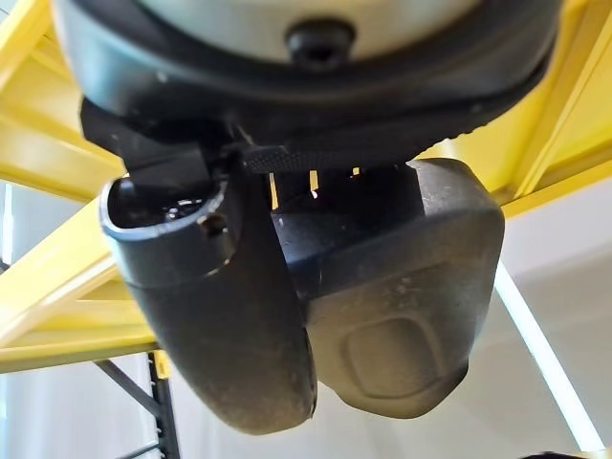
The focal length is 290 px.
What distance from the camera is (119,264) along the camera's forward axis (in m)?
0.06

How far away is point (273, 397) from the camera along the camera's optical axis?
0.08 metres

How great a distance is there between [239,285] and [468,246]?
0.227ft

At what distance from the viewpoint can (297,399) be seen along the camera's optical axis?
0.282ft

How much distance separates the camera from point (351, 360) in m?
0.11

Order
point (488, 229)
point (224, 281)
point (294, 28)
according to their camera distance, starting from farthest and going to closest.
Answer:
point (488, 229) > point (224, 281) > point (294, 28)

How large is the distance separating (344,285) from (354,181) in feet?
0.12

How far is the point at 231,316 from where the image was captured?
6.9 centimetres

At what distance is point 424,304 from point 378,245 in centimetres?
2.9

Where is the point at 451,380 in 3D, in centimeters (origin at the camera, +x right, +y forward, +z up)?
(6.1, 11.9, -5.8)

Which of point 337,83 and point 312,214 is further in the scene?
point 312,214

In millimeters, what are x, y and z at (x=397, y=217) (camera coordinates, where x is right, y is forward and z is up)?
(28, 86, 6)

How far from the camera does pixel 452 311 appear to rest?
100 millimetres

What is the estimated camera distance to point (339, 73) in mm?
48

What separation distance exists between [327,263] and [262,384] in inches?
1.51

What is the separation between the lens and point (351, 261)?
8.5 centimetres

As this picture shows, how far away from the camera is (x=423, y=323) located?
0.10 metres

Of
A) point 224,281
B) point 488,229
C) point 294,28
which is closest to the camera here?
point 294,28

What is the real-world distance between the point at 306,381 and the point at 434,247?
0.181ft

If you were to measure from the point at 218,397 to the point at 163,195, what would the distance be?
0.187 feet

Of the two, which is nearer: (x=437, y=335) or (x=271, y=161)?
(x=271, y=161)

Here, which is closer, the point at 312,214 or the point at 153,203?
the point at 153,203

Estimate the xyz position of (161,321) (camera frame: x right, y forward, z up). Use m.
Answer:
(-0.034, 0.068, -0.019)
